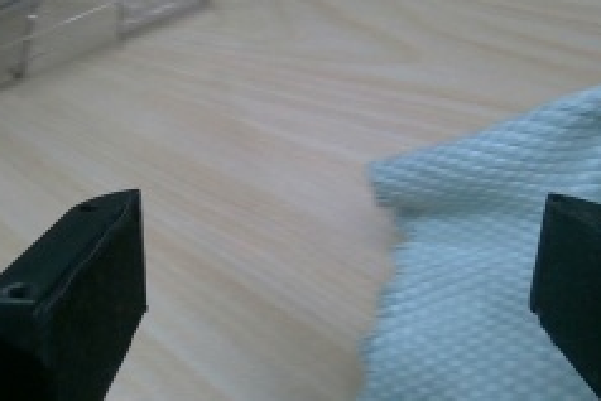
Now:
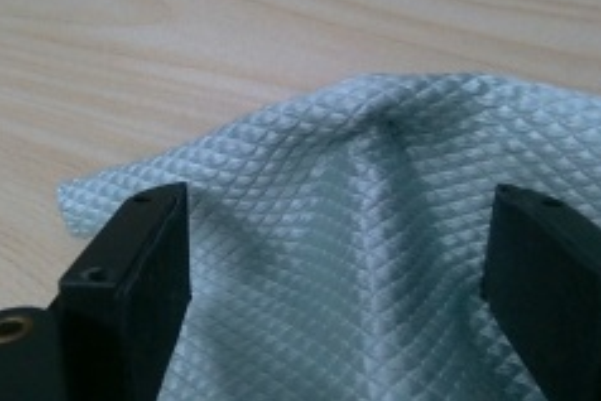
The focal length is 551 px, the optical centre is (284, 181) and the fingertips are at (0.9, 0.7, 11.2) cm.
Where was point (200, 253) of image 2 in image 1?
[488, 221]
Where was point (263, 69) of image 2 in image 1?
[502, 98]
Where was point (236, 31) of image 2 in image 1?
[474, 70]
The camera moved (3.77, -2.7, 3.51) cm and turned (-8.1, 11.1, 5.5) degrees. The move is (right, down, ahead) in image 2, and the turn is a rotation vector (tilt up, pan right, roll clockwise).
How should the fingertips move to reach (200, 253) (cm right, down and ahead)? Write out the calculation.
Same point in image 1: (488, 221)
Lens distortion: small
Corrected for the turn = (488, 221) rotated by (8.1, -11.1, -5.5) degrees = (373, 129)
Parallax in x = 373 - 200 = 173 px
Pixels from centre = 373 - 284 = 89 px
Depth = (focal length * move right - pixels from centre * move ahead) / parallax = (551 * 3.77 - 89 * 3.51) / 173 = (2077.27 - 312.39) / 173 = 1764.88 / 173 = 10.2 cm
Right of the camera = (x - centre x) * depth / focal length = (200 - 284) * 10.2 / 551 = -1.6 cm
Down from the camera = (y - centre y) * depth / focal length = (253 - 181) * 10.2 / 551 = 1.3 cm
From the fingertips = (right, down, depth) - fingertips = (-1.6, 1.3, 10.2) - (0.9, 0.7, 11.2) = (-2.5, 0.6, -1.0) cm
Between the fingers? maybe
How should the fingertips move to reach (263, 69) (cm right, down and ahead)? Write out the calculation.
Same point in image 1: (502, 98)
Lens distortion: small
Corrected for the turn = (502, 98) rotated by (8.1, -11.1, -5.5) degrees = (379, 7)
Parallax in x = 379 - 263 = 116 px
Pixels from centre = 379 - 284 = 95 px
Depth = (focal length * move right - pixels from centre * move ahead) / parallax = (551 * 3.77 - 95 * 3.51) / 116 = (2077.27 - 333.45) / 116 = 1743.82 / 116 = 15.0 cm
Right of the camera = (x - centre x) * depth / focal length = (263 - 284) * 15.0 / 551 = -0.6 cm
Down from the camera = (y - centre y) * depth / focal length = (69 - 181) * 15.0 / 551 = -3.0 cm
From the fingertips = (right, down, depth) - fingertips = (-0.6, -3.0, 15.0) - (0.9, 0.7, 11.2) = (-1.5, -3.7, 3.8) cm
Between the fingers? no
